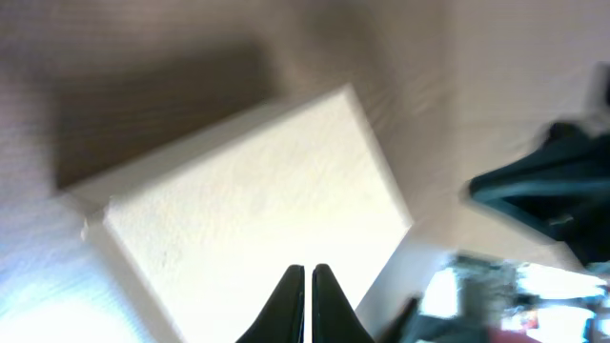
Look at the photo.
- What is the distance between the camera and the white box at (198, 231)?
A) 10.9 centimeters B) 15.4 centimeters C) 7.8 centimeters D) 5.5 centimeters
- B) 15.4 centimeters
